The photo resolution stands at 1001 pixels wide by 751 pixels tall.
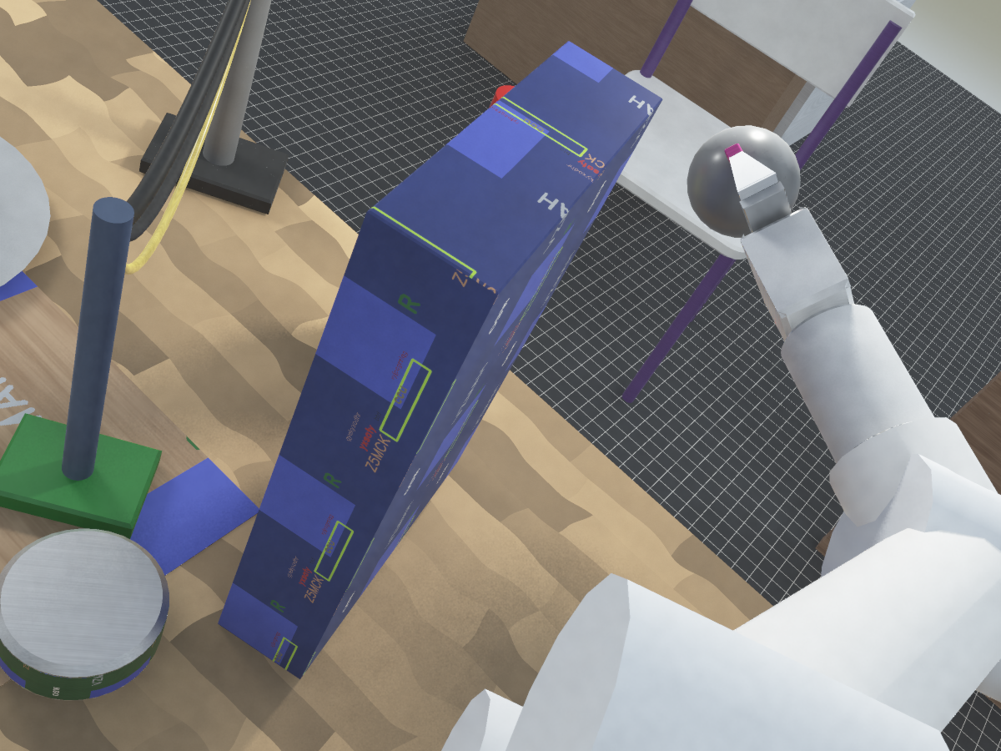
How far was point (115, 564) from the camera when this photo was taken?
1.773 ft

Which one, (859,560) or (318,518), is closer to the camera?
(859,560)

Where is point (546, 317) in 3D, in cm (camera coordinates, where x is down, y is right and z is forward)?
(-13.0, 10.4, 230.3)

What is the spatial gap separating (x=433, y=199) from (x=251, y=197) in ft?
1.501

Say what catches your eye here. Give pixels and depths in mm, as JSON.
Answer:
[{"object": "can", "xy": [80, 613], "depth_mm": 516}]

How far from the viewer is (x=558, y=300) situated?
235.8 centimetres

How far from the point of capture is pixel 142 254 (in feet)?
1.928

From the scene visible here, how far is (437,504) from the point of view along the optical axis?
0.691 m

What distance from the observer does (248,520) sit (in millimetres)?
629

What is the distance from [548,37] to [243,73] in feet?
7.211

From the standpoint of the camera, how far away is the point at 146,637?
0.521 m

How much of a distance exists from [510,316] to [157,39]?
229.8cm

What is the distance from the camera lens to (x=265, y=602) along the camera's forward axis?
543mm

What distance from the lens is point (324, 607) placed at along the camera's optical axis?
0.523m

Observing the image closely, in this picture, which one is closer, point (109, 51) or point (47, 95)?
point (47, 95)

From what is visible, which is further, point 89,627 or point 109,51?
point 109,51

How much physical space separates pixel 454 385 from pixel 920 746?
8.38 inches

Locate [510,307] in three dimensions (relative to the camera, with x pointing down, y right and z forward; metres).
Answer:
(-0.028, 0.004, 0.428)
